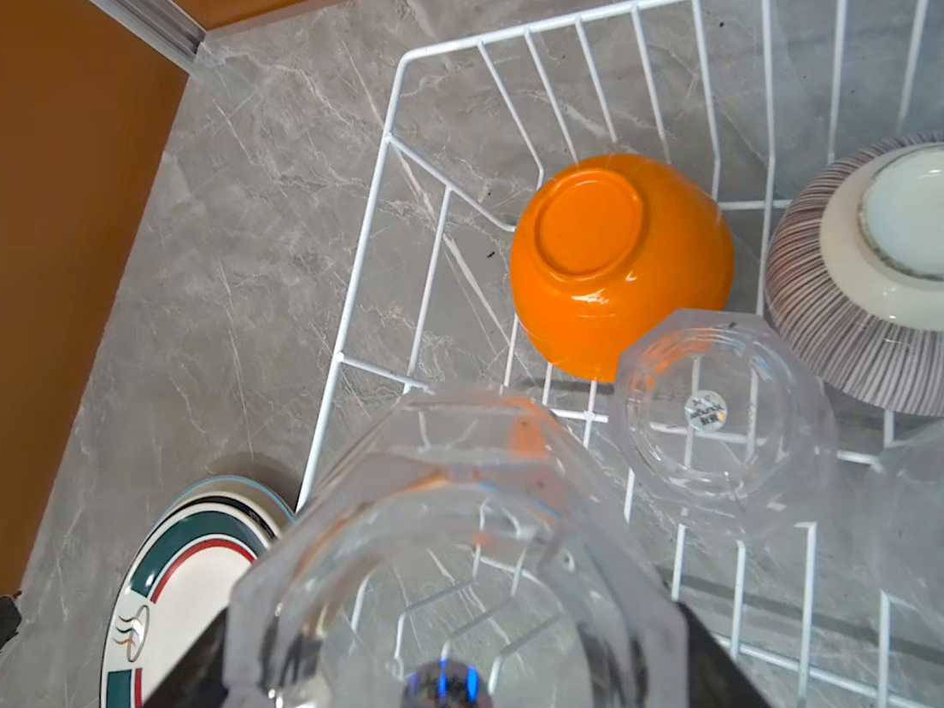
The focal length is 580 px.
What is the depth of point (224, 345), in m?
0.504
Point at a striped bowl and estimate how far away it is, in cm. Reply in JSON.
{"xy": [913, 369], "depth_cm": 21.2}
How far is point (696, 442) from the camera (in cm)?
19.2
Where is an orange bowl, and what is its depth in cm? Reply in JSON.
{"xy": [623, 248], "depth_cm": 25.8}
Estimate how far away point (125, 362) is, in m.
0.572
